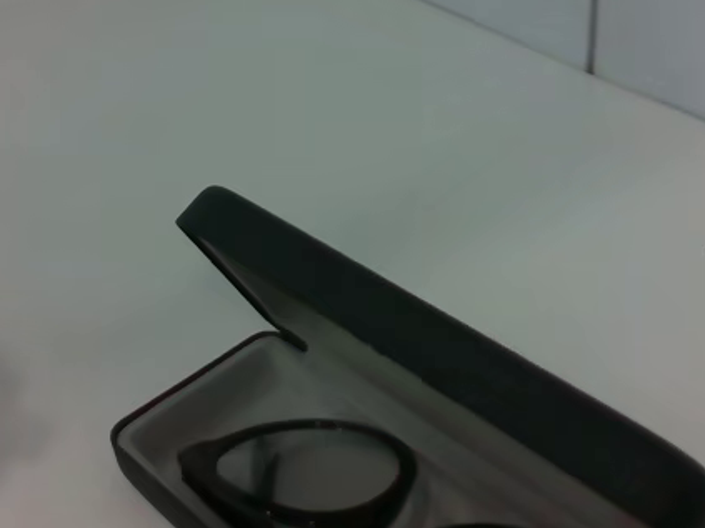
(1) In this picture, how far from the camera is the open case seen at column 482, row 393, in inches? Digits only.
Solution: 9
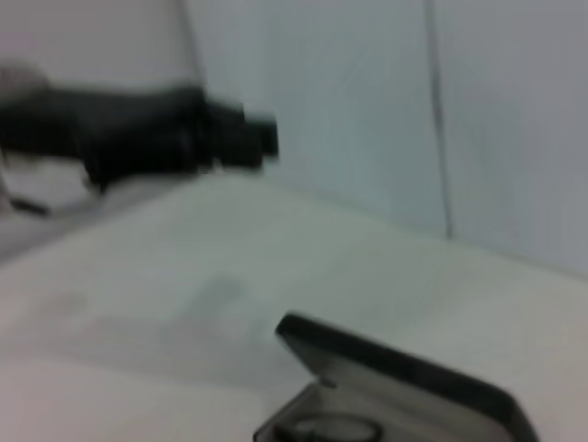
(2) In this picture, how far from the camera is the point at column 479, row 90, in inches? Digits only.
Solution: 21
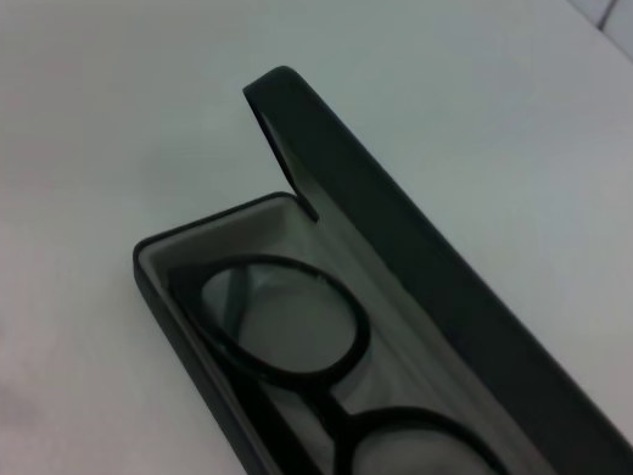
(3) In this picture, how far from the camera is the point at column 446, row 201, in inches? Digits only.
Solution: 12
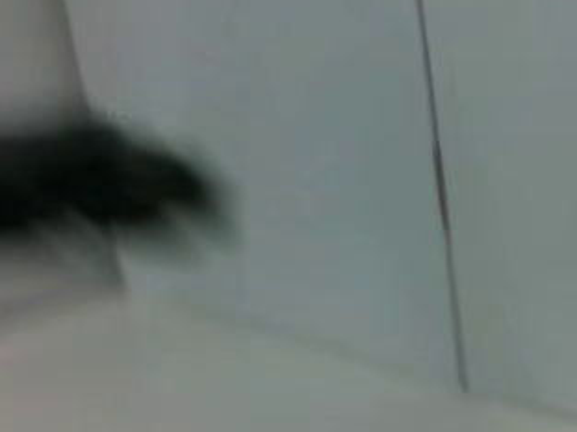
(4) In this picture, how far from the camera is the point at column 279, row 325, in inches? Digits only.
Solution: 30
